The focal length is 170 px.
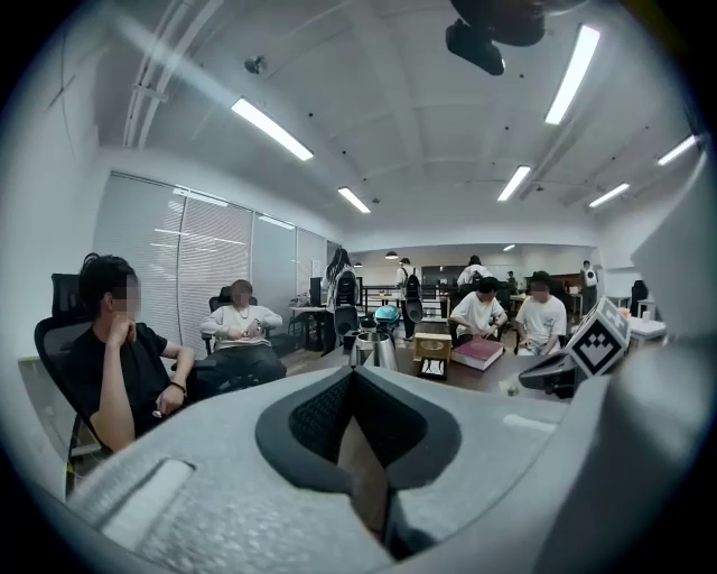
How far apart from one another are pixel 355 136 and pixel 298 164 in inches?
49.41

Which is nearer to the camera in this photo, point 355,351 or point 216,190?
point 355,351

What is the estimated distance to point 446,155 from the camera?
9.061 feet

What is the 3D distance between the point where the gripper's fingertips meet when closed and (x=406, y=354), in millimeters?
788

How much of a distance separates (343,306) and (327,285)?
13.65 inches

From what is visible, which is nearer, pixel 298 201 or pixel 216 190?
pixel 216 190

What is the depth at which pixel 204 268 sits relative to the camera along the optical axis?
1.86 metres

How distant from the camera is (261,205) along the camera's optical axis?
266.1 cm

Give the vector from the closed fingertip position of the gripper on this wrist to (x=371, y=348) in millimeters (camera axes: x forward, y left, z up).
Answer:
(323, -37, -116)

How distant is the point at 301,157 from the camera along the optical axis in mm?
1949

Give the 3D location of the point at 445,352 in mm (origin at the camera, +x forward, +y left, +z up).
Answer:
(689, -414, -310)

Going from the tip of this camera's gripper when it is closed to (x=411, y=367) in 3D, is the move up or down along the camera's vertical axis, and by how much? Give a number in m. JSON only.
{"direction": "down", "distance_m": 0.300}

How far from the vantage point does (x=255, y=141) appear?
2.10m

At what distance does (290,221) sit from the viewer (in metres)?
3.32

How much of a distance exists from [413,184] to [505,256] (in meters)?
3.79

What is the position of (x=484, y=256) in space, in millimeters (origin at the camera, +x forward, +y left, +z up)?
(4707, -4245, 926)

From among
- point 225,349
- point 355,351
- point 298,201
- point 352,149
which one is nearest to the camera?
point 355,351

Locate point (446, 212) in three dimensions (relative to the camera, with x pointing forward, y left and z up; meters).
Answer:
(4.110, -2.521, 1.976)

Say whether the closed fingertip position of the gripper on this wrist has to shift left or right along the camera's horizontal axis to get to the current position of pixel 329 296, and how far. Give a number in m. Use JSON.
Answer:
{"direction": "left", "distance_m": 0.322}

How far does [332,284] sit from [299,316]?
155.4cm

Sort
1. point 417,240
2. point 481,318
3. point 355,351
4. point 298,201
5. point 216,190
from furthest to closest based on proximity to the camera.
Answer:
1. point 417,240
2. point 298,201
3. point 216,190
4. point 481,318
5. point 355,351

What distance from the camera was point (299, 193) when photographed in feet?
11.47

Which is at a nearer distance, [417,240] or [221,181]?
[221,181]

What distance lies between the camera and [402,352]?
0.83 m

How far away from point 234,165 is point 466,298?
377.2 centimetres

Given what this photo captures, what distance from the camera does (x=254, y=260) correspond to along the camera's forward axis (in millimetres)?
2619

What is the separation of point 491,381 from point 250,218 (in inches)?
132.30
